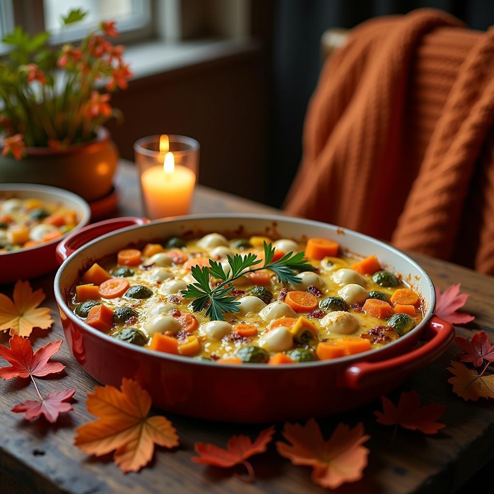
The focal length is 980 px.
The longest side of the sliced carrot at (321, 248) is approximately 1.2 inches.
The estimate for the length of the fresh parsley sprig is 4.2 inches.
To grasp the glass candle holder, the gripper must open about 2.6 inches.
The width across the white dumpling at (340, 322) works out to 1.2 inches.
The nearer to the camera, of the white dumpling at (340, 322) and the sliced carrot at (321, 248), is the white dumpling.
